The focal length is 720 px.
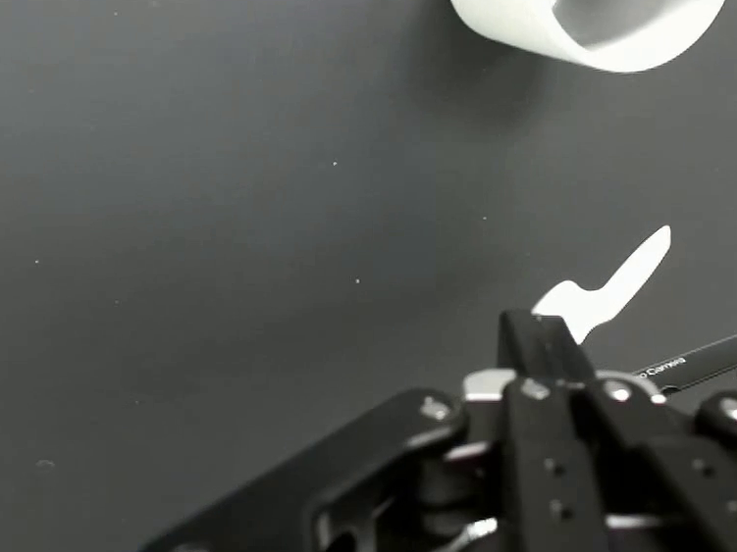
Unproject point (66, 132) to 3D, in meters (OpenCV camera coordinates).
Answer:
(-0.149, -0.071, 0.365)

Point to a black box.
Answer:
(712,362)

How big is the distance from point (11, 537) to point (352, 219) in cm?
27.4

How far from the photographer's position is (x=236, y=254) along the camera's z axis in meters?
0.402

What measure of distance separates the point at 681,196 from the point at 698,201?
0.013 meters

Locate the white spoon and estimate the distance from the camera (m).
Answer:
(622, 291), 0.460 m

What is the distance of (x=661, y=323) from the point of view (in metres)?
0.473

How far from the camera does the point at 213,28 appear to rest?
0.362 metres

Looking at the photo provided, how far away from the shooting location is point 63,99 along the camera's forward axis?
1.181 feet

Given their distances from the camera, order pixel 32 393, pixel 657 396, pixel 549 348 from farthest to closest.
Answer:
pixel 32 393 > pixel 549 348 > pixel 657 396

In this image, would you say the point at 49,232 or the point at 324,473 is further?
the point at 49,232

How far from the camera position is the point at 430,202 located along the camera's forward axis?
1.359 ft

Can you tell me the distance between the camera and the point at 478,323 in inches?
17.59

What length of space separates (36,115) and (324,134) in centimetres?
14.1

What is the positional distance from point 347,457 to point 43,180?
0.317m

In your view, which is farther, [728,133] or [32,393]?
[728,133]

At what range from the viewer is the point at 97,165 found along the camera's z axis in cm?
37.3

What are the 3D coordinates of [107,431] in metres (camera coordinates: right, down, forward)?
(-0.149, 0.090, 0.422)

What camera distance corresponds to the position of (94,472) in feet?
1.408

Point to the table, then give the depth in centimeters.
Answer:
(168, 178), 38.2 centimeters
